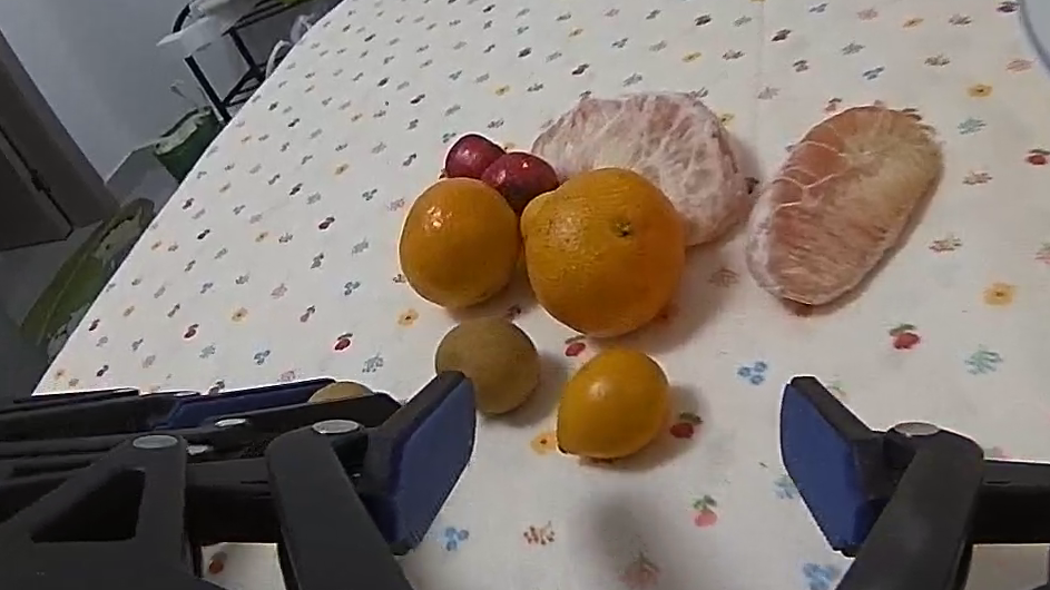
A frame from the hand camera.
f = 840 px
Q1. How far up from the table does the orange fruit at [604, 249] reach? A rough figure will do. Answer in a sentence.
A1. It stands 0.04 meters high.

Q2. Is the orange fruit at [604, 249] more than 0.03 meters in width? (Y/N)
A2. Y

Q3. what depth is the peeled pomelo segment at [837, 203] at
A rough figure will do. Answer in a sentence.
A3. That's 0.21 meters.

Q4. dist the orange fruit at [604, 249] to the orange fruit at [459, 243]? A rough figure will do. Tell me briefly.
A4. Around 0.05 meters.

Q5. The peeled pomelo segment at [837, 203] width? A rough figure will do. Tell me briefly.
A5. The peeled pomelo segment at [837, 203]: about 0.04 meters.

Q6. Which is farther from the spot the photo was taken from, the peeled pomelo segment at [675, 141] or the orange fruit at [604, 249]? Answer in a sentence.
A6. The peeled pomelo segment is further.

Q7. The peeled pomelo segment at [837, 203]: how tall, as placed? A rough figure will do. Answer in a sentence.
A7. I'd say 0.02 meters.

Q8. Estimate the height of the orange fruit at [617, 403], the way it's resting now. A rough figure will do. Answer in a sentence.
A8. It stands 0.02 meters high.

